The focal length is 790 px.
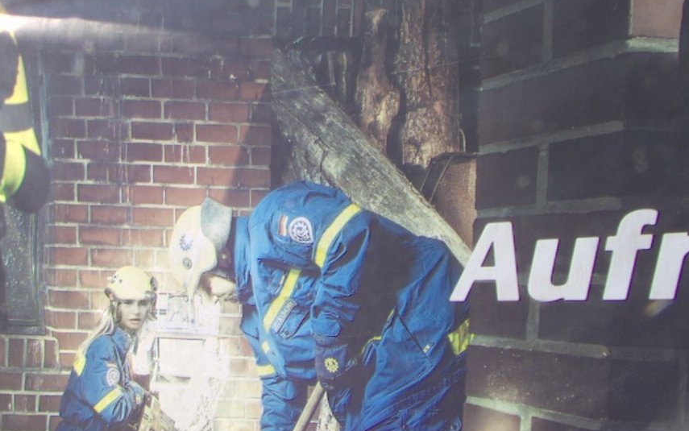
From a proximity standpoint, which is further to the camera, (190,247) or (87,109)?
(87,109)

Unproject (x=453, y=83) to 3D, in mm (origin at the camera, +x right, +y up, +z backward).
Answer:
(203, 242, -1618)

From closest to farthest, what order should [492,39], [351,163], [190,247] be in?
[492,39], [351,163], [190,247]

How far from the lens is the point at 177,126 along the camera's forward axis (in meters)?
2.06

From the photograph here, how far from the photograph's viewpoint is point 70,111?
2188 millimetres

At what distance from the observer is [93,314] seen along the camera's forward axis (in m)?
2.13

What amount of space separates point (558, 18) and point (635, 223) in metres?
0.38

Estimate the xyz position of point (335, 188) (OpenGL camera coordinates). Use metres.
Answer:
(-0.02, 0.06, -1.83)

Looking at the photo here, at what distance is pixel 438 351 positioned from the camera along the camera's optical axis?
172 cm

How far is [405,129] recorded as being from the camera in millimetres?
1667

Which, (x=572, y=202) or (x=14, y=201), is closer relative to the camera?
(x=572, y=202)

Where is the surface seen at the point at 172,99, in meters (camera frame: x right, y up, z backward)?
(-0.46, 0.29, -2.07)

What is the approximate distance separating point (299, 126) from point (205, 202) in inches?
12.7

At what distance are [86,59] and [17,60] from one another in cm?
30

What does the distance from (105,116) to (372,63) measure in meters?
0.82

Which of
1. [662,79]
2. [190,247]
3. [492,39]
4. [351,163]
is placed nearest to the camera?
[662,79]

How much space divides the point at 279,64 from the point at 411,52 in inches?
14.8

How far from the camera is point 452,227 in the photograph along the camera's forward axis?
1.65 m

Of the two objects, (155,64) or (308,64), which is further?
(155,64)

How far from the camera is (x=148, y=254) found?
210 centimetres

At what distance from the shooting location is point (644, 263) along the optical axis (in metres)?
1.52

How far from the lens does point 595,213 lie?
5.05 feet

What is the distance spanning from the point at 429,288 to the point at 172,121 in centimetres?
80
